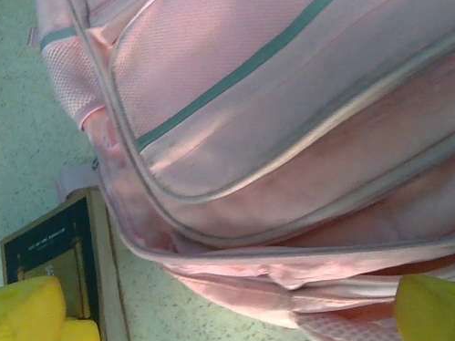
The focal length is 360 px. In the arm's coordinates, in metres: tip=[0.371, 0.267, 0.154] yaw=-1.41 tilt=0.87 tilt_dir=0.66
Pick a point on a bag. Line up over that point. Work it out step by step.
Bag: at (291, 106)
Going straight down, the gripper lands at: (312, 281)
Gap right in the image ≈ 0.001 m
Gap up in the image ≈ 0.077 m
Image right, in the arm's axes = (cos(yaw), sin(yaw)) = (cos(-1.41), sin(-1.41)) = (0.160, -0.987)
Image up, in the arm's axes = (-sin(yaw), cos(yaw)) = (0.987, 0.160)
Move = gap right * image right + gap up * image up = 0.001 * (0.160, -0.987) + 0.077 * (0.987, 0.160) = (0.076, 0.011) m
New position = tip + move = (0.371, 0.267) + (0.076, 0.011) = (0.447, 0.278) m
Length of the move = sqrt(0.076^2 + 0.011^2) = 0.077 m
Already lined up (within 0.02 m)? 0.077 >= 0.02, so no
